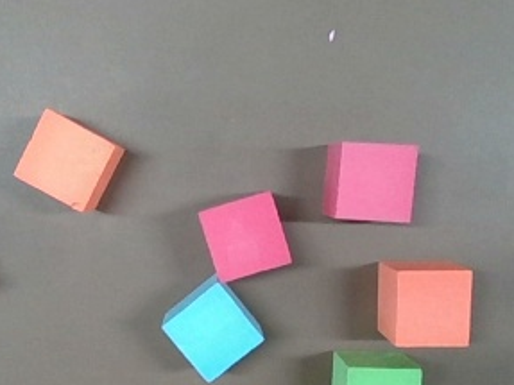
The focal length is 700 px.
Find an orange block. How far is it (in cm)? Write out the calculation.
Position in the image: (67, 163)
Endpoints: (30, 143), (108, 182)
Size in the image = sqrt((108 - 30)^2 + (182 - 143)^2) = 87 px
Real size ≈ 6.8 cm
Distance from the camera = focal length * real size / size in the image = 700 * 6.8 / 87 = 54.7 cm
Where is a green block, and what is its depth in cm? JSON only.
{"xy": [376, 384], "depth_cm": 56.6}
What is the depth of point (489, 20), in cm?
57.9
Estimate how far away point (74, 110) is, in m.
0.597
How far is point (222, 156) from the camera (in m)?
0.600
